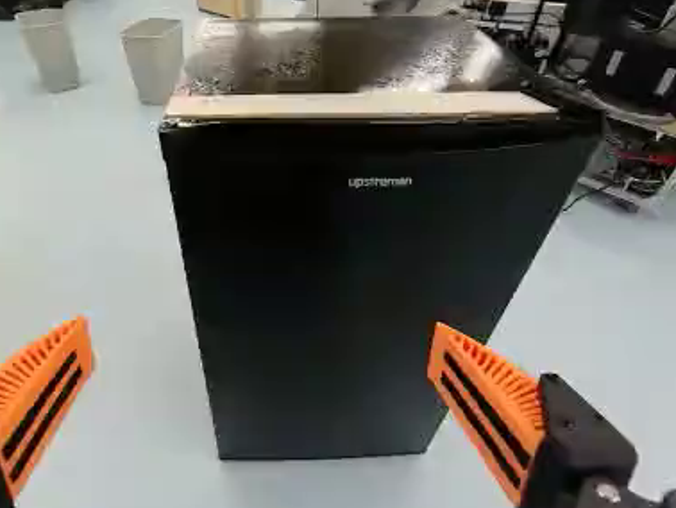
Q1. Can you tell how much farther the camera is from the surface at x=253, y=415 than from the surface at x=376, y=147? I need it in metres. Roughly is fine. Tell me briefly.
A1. The gap is 0.35 meters.

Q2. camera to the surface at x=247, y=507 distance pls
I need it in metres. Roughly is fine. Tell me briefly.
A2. That's 0.85 meters.

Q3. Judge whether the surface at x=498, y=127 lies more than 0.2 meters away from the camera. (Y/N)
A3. Y

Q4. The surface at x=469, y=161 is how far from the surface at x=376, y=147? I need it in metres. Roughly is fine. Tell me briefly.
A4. My estimate is 0.10 meters.

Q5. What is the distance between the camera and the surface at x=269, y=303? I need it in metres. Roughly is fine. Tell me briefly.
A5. The camera is 0.60 meters from the surface at x=269, y=303.

